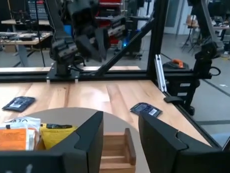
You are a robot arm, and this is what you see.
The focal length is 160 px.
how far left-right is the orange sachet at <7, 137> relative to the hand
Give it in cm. Approximately 16.9 centimetres left.
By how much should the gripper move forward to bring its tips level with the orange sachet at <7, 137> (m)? I'd say 0.118 metres.
